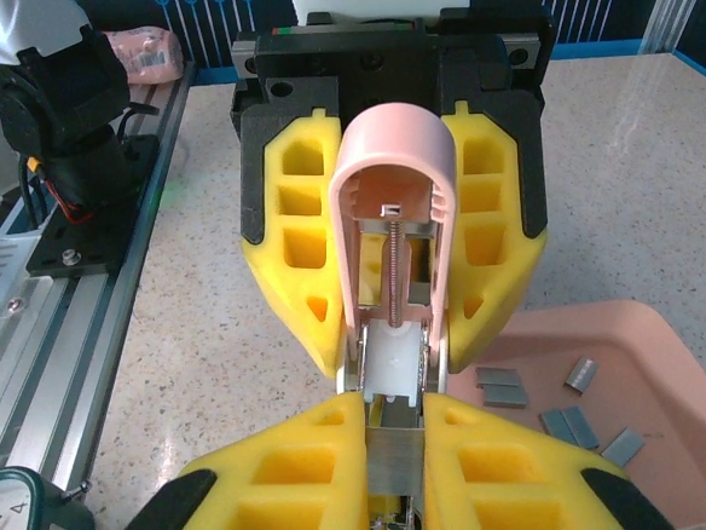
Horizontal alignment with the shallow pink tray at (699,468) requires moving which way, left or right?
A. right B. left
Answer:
A
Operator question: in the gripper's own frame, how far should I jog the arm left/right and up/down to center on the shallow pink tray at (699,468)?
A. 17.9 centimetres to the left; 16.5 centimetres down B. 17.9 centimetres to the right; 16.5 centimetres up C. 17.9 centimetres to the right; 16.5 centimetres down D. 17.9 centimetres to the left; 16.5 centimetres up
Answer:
C
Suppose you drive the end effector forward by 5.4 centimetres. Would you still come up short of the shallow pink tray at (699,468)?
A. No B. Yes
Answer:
B
